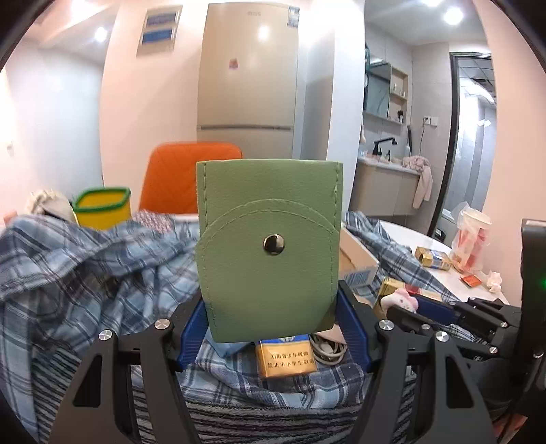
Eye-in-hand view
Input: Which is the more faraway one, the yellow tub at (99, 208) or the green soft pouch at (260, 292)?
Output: yellow tub
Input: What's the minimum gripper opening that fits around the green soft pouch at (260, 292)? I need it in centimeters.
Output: 6.8
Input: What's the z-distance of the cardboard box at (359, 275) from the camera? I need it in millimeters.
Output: 285
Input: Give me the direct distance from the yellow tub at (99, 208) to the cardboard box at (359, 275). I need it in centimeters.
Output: 48.3
